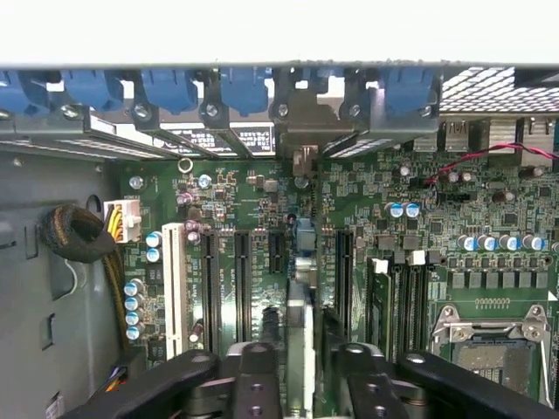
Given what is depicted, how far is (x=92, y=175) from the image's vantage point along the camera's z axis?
19.0 centimetres

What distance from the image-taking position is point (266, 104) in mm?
92

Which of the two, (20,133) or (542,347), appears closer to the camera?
(20,133)

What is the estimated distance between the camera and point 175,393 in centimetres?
8.6

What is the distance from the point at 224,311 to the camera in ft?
0.701

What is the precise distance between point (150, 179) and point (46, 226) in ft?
0.227

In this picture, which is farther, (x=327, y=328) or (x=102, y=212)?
(x=102, y=212)

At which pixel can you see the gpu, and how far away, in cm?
(299, 298), 15.3 cm

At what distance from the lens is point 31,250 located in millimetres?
145

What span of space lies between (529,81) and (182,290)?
7.44 inches

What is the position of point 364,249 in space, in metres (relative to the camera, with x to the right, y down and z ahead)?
(0.053, 0.022, 0.212)

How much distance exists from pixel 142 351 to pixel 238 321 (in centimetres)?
6.1

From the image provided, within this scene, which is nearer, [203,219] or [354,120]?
[354,120]

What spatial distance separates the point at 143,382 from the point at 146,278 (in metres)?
0.132

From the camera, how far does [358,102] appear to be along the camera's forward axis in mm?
99

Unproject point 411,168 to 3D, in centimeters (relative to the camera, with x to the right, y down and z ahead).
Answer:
(8.0, -2.7, 20.7)

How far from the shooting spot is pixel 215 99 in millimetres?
96

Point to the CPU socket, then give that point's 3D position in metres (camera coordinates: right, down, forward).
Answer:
(489,345), at (0.133, 0.083, 0.215)

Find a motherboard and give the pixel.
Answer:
(245,196)

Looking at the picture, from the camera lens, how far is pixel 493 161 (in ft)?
0.663
